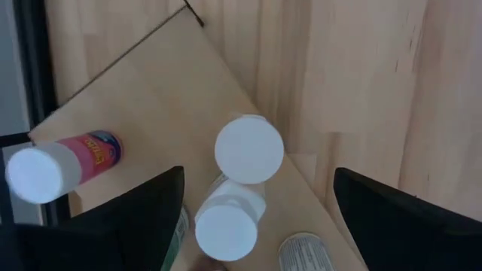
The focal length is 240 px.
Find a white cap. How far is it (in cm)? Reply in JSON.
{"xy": [248, 147], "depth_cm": 15.7}
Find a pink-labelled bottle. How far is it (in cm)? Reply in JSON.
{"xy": [54, 165], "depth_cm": 15.5}
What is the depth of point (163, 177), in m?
0.09
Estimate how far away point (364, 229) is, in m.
0.09
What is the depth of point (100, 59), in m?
0.26
